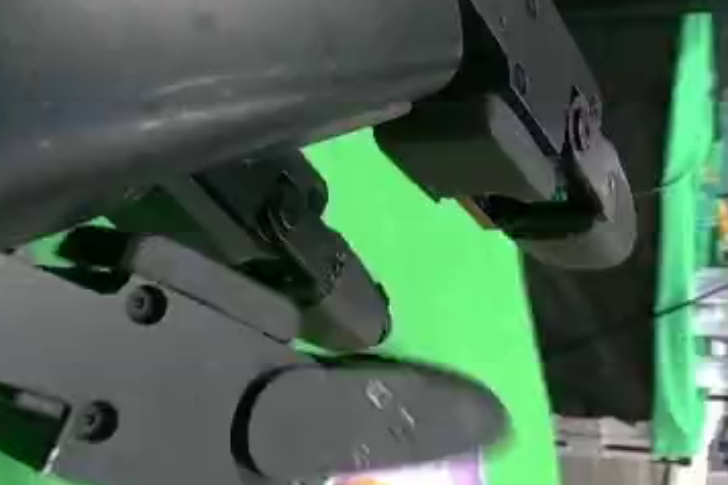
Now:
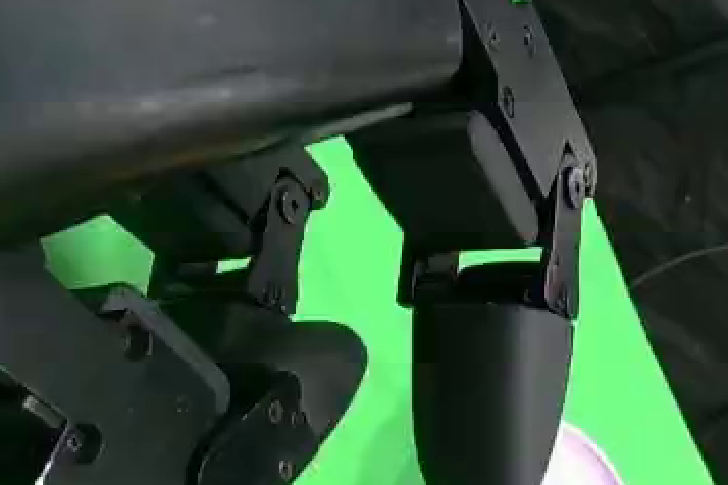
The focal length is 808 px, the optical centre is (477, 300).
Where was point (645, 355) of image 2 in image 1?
[517, 295]
